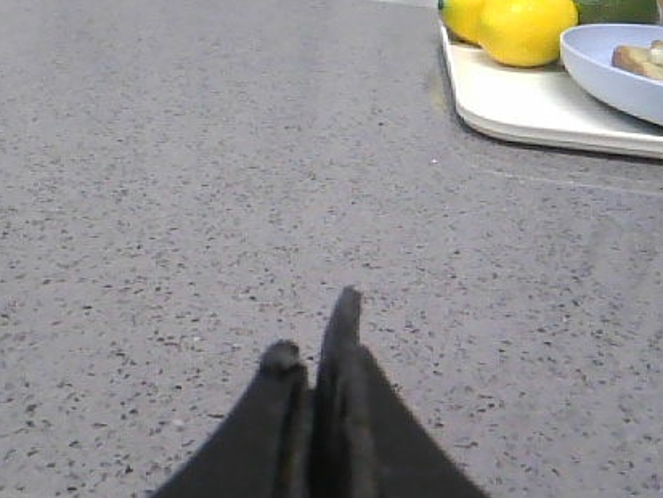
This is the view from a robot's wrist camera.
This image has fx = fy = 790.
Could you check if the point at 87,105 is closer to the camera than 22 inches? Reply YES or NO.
YES

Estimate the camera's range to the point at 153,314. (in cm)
Somewhere near 26 centimeters.

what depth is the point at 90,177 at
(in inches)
Its depth is about 14 inches.

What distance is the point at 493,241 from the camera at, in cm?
Its depth is about 33 centimeters.

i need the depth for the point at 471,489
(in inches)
Somewhere near 3 inches.

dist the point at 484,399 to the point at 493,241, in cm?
About 10 centimeters, straight-line.

